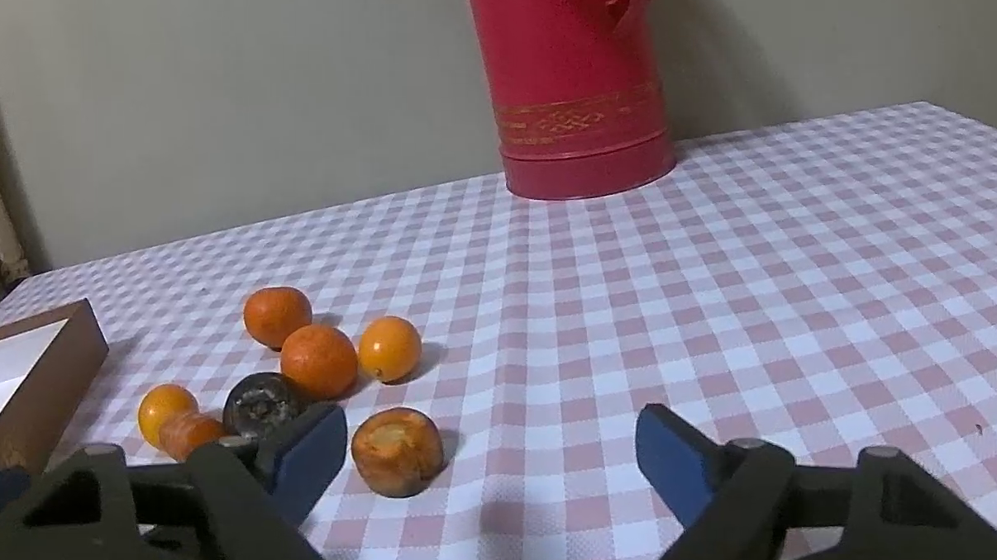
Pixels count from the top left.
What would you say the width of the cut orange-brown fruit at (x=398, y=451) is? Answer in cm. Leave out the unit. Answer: 3.5
